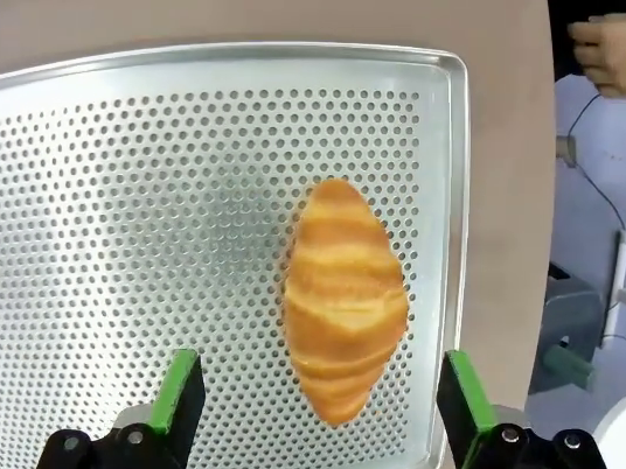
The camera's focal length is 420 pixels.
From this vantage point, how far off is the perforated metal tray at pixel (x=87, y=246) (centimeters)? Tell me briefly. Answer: About 21.9 cm.
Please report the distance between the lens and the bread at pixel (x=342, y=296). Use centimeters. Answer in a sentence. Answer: I'd say 20.4 cm.
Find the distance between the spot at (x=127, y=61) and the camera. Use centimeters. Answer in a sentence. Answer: Its depth is about 20.2 cm.
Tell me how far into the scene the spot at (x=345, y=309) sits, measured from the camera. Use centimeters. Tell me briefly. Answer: About 20.4 cm.
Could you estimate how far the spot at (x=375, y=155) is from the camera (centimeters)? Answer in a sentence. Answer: It's about 24.1 cm away.
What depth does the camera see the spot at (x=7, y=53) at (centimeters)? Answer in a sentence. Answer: It's roughly 18.8 cm from the lens.
